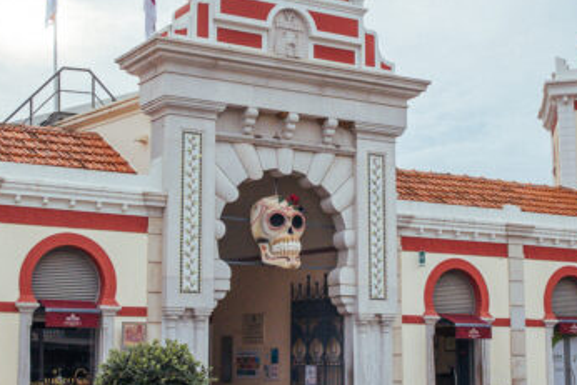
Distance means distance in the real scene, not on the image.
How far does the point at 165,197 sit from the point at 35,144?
8.48 feet

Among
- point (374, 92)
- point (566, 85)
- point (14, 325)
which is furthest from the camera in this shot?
point (566, 85)

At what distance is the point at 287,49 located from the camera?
22.1 m

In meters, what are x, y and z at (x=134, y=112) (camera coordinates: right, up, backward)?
(-2.85, 1.48, -22.42)

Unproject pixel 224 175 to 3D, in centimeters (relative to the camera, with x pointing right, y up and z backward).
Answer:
(-114, 30, -2144)

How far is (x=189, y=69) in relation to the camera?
20962 mm

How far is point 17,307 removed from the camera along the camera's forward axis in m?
19.4

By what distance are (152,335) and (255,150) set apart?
383 centimetres

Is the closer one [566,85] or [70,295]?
[70,295]

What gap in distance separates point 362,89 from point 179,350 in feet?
33.9

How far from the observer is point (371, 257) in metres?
22.7

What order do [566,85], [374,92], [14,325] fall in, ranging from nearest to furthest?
[14,325], [374,92], [566,85]

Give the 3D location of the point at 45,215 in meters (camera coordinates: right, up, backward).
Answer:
(-3.97, -0.38, -19.93)

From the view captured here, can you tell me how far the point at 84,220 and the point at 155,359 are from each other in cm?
731

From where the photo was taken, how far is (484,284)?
2464 centimetres

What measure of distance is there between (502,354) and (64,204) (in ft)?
32.2

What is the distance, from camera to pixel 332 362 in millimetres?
23173

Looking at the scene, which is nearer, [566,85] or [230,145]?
[230,145]

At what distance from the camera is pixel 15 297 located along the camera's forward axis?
19483mm

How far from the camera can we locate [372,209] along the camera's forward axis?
75.2 ft

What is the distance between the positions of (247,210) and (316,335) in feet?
11.4

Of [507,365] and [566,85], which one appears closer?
[507,365]

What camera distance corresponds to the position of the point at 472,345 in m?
24.7
